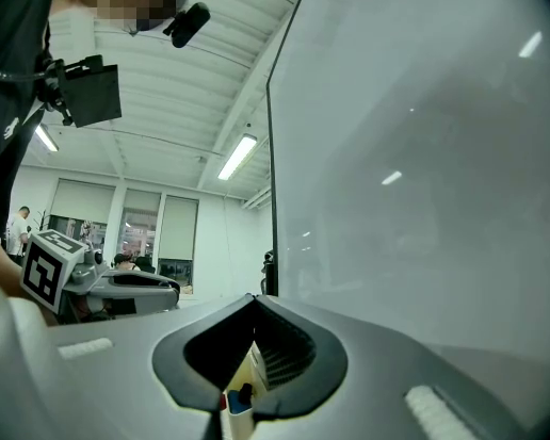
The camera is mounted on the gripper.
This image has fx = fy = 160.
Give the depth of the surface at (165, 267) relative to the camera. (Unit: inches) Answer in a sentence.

In camera coordinates, the surface at (165, 267) has a depth of 116.2 in.

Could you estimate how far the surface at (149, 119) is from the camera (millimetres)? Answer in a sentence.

In this image, the depth of the surface at (149, 119) is roughly 1595 mm.

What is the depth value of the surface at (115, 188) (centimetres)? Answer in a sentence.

Measured from the camera, the surface at (115, 188) is 251.5 cm away.

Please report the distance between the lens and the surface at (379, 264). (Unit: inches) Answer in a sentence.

The surface at (379, 264) is at a depth of 4.7 in.

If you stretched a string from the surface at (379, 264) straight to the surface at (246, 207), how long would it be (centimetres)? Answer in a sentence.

Going straight from the surface at (379, 264) to the surface at (246, 207) covers 407.5 cm.

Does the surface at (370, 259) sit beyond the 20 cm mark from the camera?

No.

